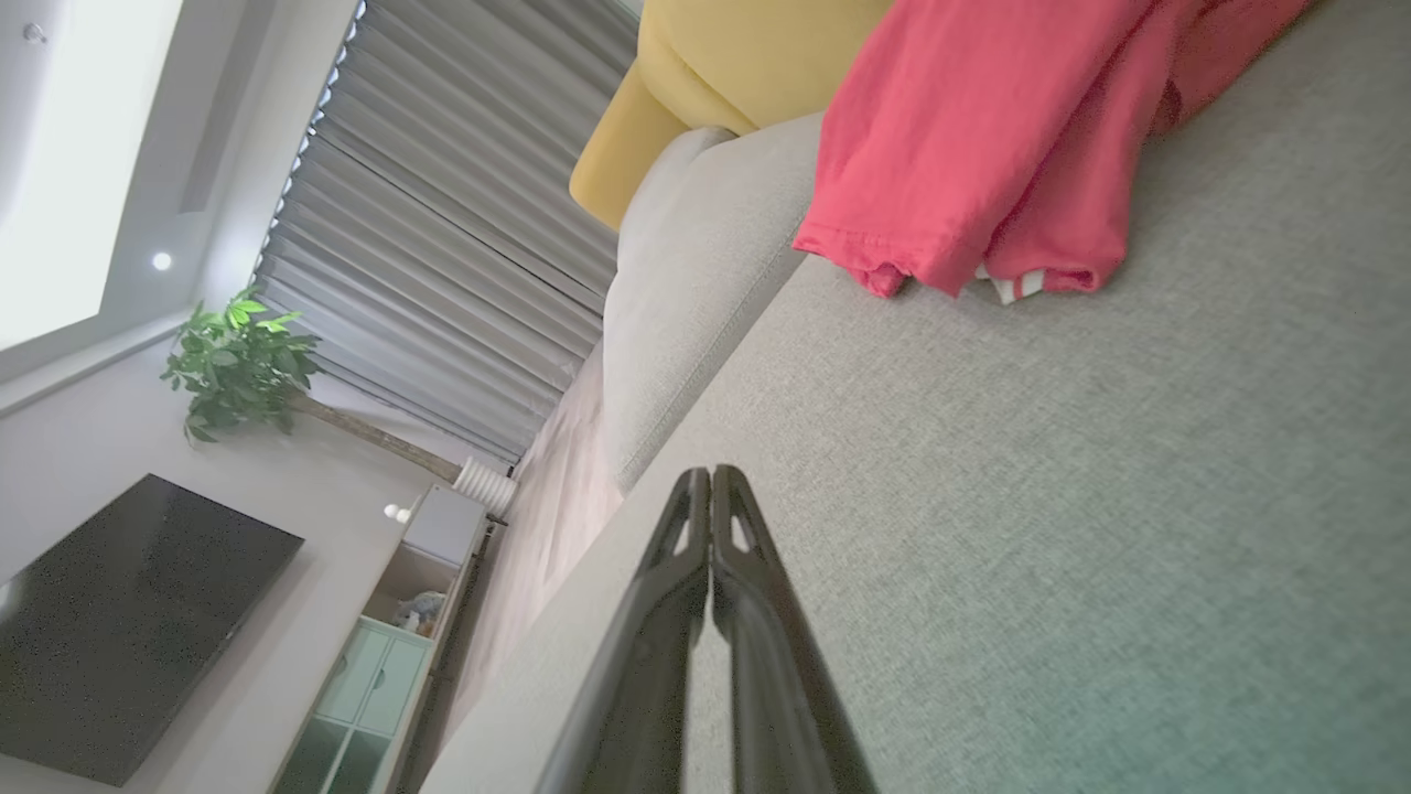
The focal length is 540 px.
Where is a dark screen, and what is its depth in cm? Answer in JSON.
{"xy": [132, 626], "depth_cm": 185.9}
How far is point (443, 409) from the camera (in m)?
3.889
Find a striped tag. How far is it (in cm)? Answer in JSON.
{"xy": [1005, 287], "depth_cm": 18.6}
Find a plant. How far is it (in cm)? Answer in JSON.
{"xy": [236, 357], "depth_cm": 270.8}
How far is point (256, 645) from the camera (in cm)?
215.9
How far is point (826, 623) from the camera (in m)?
0.186
